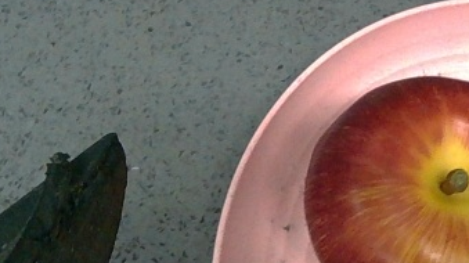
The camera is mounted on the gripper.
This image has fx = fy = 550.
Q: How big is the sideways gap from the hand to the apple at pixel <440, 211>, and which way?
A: The arm's lateral step to align the jaws with the apple at pixel <440, 211> is 0.027 m to the right.
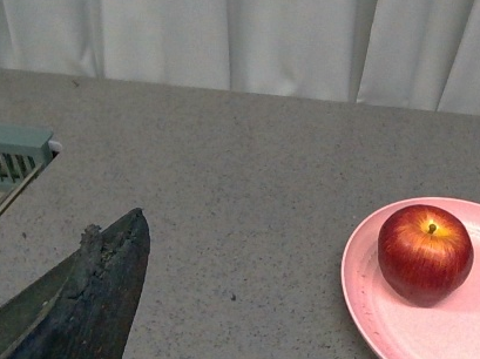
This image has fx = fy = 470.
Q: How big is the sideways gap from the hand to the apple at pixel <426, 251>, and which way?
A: The arm's lateral step to align the jaws with the apple at pixel <426, 251> is 0.096 m to the right.
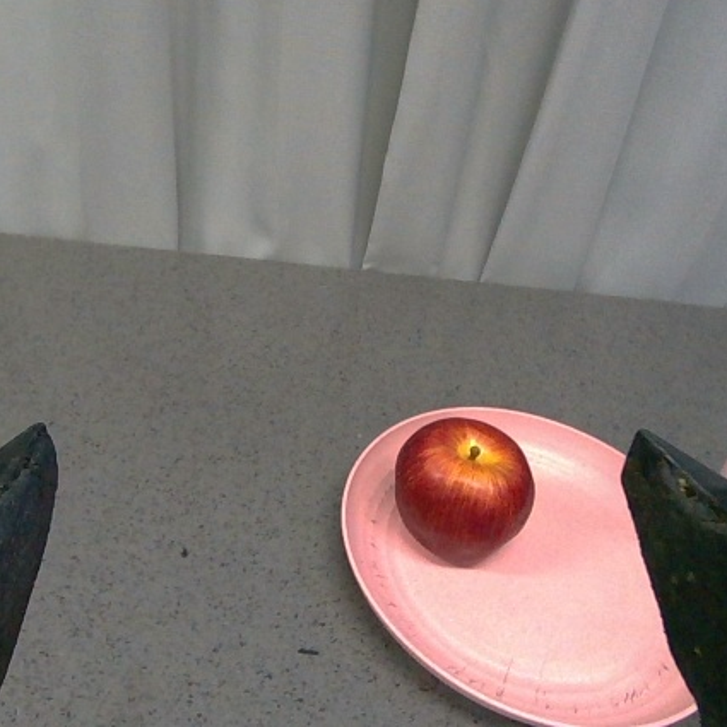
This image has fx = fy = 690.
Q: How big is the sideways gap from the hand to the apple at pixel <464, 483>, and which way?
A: The arm's lateral step to align the jaws with the apple at pixel <464, 483> is 0.099 m to the right.
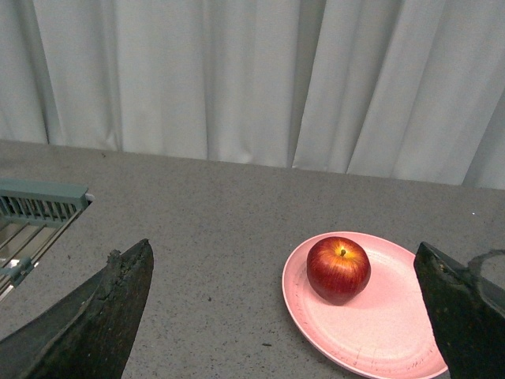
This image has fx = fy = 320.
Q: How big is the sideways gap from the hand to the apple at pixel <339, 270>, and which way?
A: The arm's lateral step to align the jaws with the apple at pixel <339, 270> is 0.096 m to the right.
